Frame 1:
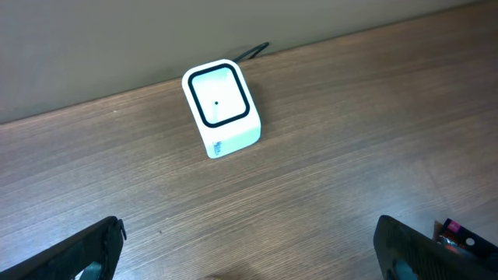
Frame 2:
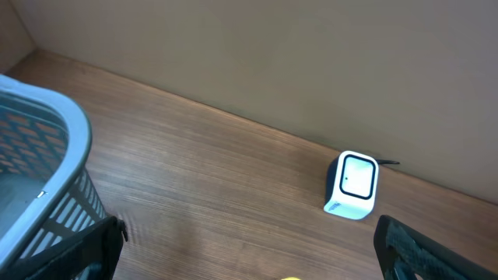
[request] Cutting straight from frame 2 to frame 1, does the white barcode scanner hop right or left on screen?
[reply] left
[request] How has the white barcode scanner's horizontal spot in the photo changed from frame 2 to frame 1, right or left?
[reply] left
